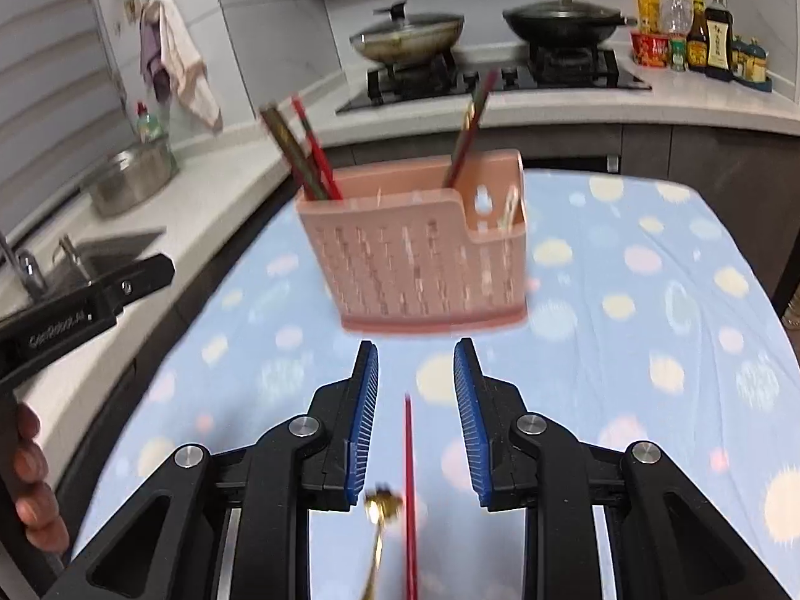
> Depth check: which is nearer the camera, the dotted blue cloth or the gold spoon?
The gold spoon.
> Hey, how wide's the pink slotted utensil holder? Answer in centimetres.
About 17.5 centimetres.
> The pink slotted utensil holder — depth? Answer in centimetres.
About 30.1 centimetres.
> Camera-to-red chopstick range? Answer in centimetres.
About 22.5 centimetres.
